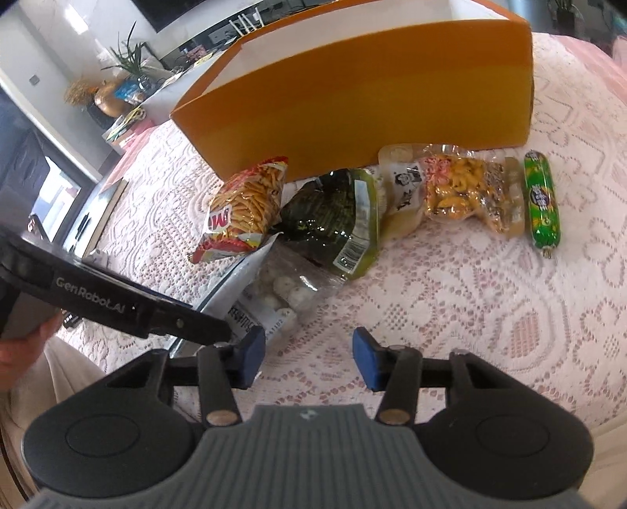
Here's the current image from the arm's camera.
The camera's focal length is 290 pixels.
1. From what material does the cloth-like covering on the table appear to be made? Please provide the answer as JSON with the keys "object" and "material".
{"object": "table covering", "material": "lace fabric"}
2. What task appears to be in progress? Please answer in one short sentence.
A hand-held gripper appears to be picking up packaged snacks from a table, possibly to place them in a box.
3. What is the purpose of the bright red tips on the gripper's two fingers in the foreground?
The tips are blue, not red; their purpose is not shown.
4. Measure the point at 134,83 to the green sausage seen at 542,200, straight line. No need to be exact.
2.45 m
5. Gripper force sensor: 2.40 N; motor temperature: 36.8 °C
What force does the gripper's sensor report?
2.40 N
